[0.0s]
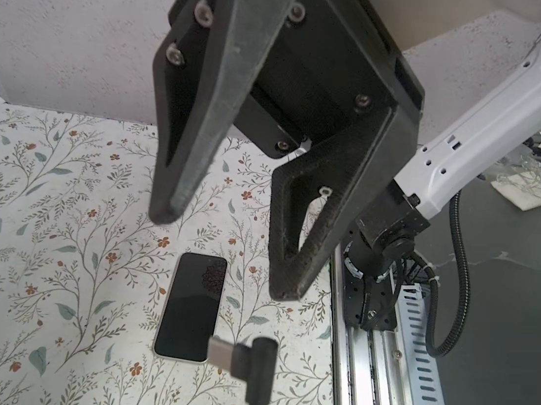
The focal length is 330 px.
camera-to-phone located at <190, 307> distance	43.8 centimetres.
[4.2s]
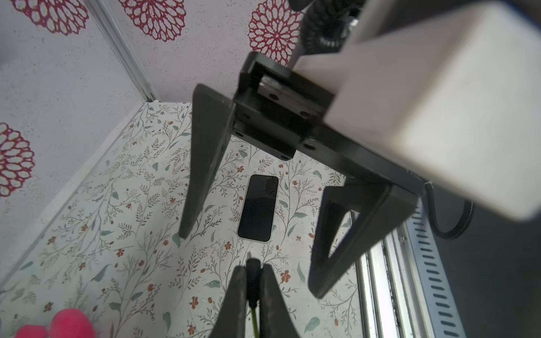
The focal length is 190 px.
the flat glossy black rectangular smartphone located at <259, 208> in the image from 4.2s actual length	14.5 centimetres.
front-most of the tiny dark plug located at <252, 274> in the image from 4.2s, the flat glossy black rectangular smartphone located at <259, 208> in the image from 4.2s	The tiny dark plug.
